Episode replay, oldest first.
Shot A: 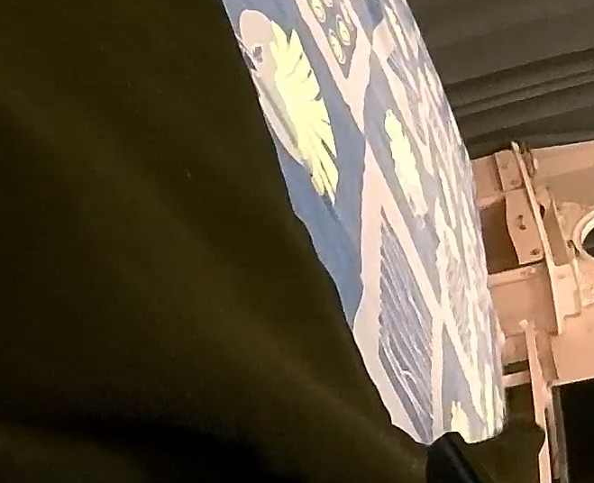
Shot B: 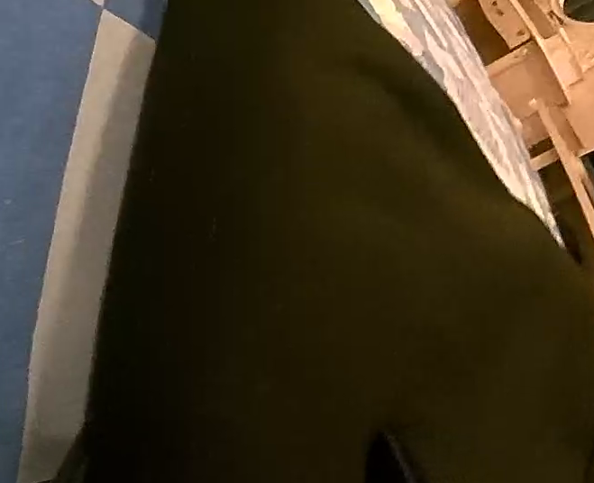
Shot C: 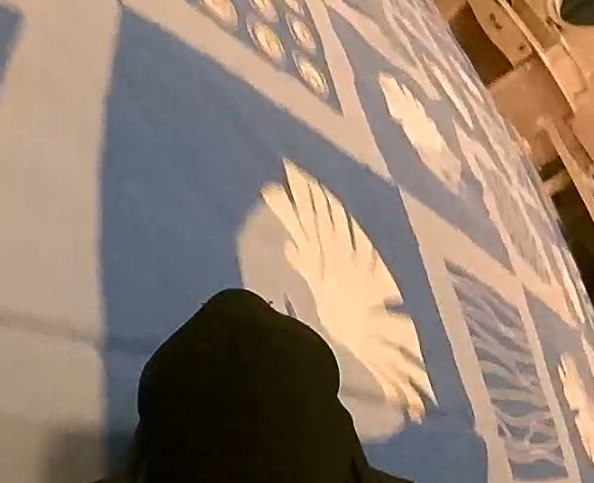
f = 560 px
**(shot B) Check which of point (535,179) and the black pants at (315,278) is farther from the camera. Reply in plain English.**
In terms of distance to the camera, between point (535,179) and the black pants at (315,278) the larger belongs to point (535,179).

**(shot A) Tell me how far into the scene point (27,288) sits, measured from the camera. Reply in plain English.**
Point (27,288) lies at roughly 9cm from the camera.

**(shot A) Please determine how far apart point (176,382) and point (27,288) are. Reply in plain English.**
The real-world distance between point (176,382) and point (27,288) is approximately 4cm.

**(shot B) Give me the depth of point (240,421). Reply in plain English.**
The camera is separated from point (240,421) by 10cm.

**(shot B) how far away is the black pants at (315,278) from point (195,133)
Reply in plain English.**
Measured in 3D, the distance from point (195,133) to the black pants at (315,278) is 5cm.

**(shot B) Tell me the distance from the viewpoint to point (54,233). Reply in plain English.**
The depth of point (54,233) is 12cm.

